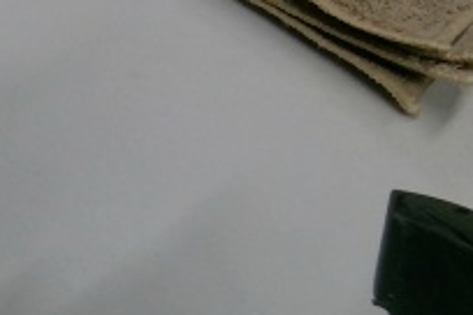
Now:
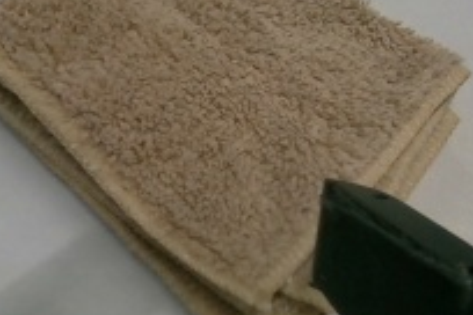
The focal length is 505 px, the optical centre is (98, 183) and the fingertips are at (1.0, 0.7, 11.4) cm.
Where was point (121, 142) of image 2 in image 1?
out of view
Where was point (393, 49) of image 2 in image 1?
out of view
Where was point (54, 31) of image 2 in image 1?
out of view
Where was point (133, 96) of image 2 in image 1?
out of view
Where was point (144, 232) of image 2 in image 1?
[338, 24]
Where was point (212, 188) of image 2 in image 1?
[377, 1]
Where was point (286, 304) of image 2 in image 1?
[447, 66]
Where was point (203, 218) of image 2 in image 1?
[378, 14]
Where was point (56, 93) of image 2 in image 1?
out of view
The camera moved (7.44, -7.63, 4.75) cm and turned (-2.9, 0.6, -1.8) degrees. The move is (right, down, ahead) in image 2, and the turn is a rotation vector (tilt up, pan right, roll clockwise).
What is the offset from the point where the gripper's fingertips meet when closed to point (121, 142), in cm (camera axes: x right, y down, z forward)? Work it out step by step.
In image 1: out of view, so can't triangulate
Estimated depth ≈ 13.8 cm
Right of the camera = (x - centre x) · depth / focal length = (121 - 98) · 13.8 / 505 = 0.6 cm
Down from the camera = (y - centre y) · depth / focal length = (142 - 183) · 13.8 / 505 = -1.1 cm
Offset = (right, down, depth) - fingertips = (0.6, -1.1, 13.8) - (1.0, 0.7, 11.4) = (-0.4, -1.8, 2.4) cm
If I closed now, would that point be between the fingertips? no
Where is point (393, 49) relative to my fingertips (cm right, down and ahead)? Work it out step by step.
In image 1: out of view, so can't triangulate
Estimated depth ≈ 17.4 cm
Right of the camera ≈ 10.3 cm
Down from the camera ≈ -4.7 cm
Offset = (right, down, depth) - fingertips = (10.3, -4.7, 17.4) - (1.0, 0.7, 11.4) = (9.3, -5.4, 6.0) cm
If I closed now, would that point be between the fingertips? no
